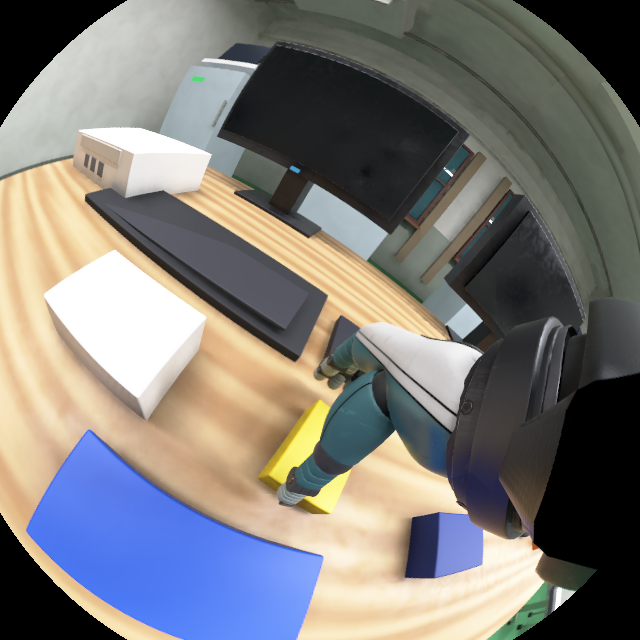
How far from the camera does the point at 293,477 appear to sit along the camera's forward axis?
108 millimetres

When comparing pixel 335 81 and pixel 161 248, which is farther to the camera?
pixel 335 81

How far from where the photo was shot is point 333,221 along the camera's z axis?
1646 mm

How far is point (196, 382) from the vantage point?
176mm

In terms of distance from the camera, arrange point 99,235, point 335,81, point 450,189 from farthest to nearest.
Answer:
point 450,189 > point 335,81 > point 99,235

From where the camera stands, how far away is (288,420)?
0.202 meters

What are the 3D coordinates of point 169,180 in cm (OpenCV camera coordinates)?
(-31.0, -28.7, 32.8)

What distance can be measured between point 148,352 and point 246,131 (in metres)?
0.619

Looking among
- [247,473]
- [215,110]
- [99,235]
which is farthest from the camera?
[215,110]

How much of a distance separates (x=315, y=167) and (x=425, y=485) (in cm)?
65.9

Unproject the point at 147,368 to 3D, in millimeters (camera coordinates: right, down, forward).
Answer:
(-112, 32, 114)

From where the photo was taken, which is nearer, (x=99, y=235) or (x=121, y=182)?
(x=99, y=235)

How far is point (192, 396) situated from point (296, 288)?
0.214m

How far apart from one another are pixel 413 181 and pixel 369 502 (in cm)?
59.8

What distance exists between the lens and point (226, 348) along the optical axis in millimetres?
220

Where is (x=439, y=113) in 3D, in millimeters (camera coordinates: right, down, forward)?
(292, -505, 327)

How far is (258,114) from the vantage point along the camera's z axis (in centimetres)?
40.1

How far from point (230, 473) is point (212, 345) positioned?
12.6 cm

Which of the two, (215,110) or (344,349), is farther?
(215,110)

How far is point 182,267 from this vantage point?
0.236 meters

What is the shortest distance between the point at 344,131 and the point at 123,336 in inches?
22.55

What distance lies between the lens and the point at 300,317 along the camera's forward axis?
0.976ft

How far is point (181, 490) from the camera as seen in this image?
0.108 m
